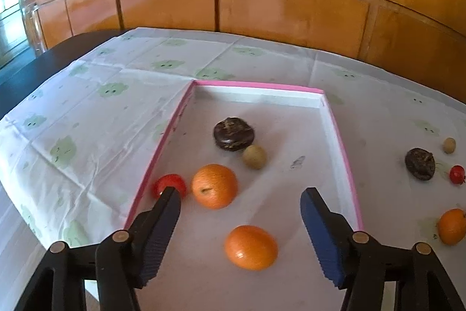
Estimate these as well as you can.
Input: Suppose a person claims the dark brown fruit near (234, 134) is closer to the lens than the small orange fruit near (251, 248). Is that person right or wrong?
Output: Wrong.
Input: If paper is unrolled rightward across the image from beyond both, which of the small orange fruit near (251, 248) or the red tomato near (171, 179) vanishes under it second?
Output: The small orange fruit.
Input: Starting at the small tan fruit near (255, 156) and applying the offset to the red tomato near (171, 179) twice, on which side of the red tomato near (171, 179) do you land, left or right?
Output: Left.
